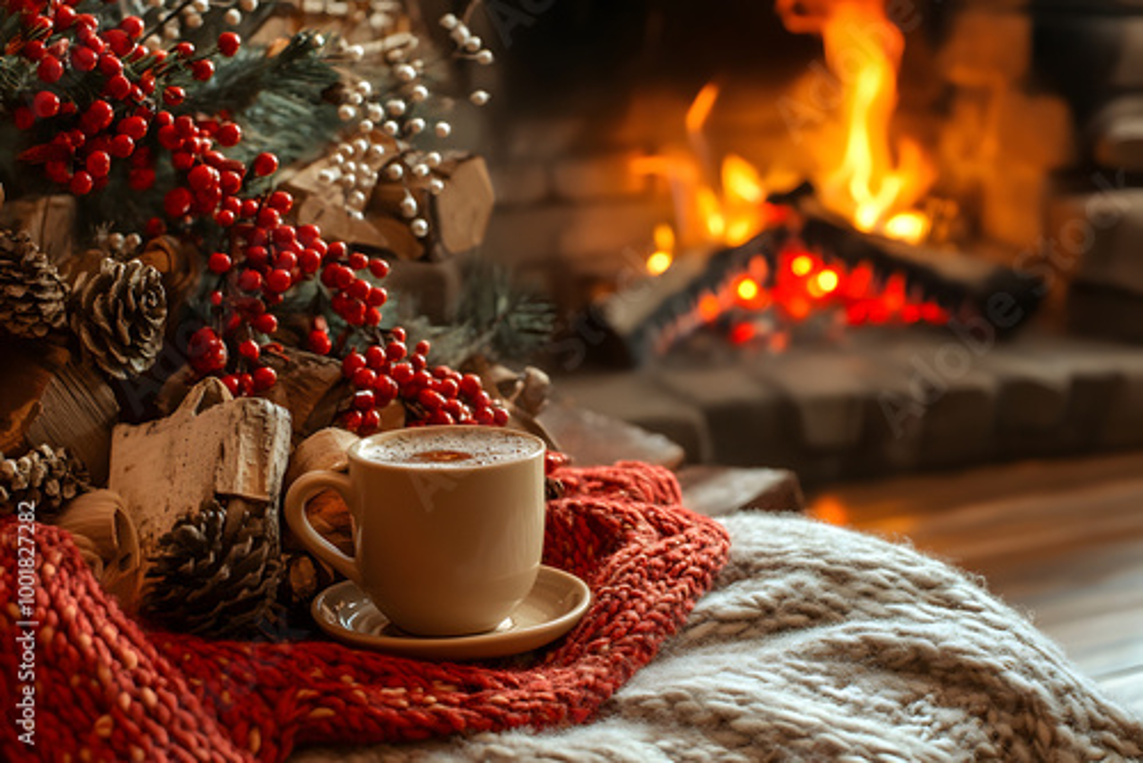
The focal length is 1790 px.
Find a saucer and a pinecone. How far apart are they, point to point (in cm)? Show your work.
Saucer: pixel (499, 643), depth ≈ 83.9 cm
Pinecone: pixel (216, 572), depth ≈ 81.3 cm
Gap in the image plane ≈ 13.3 cm
Depth gap = 83.9 - 81.3 = 2.6 cm
Straight-line distance = √(gap in the image plane² + depth gap²) = √(13.3² + 2.6²) = 13.6 cm
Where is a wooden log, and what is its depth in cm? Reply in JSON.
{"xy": [200, 460], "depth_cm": 85.5}
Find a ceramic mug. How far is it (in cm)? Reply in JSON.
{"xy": [437, 524], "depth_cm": 82.6}
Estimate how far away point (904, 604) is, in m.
0.898
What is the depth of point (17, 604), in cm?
75.5
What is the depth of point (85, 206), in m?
1.005
